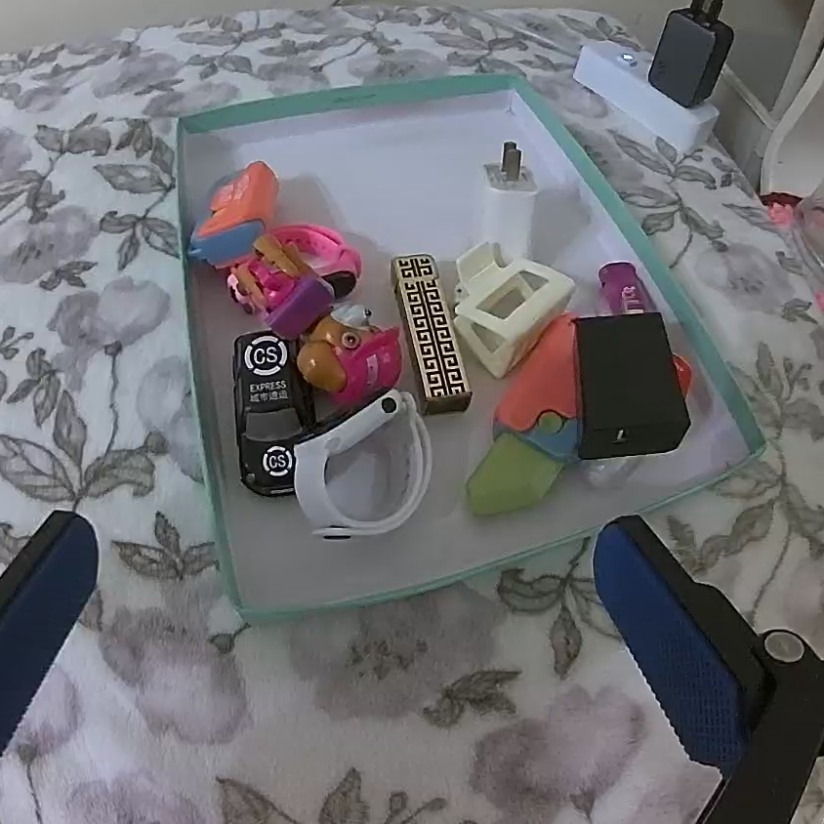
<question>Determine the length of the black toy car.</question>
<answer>6.8 cm</answer>
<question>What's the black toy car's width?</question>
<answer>3.2 cm</answer>
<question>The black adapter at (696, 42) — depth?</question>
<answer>32.8 cm</answer>
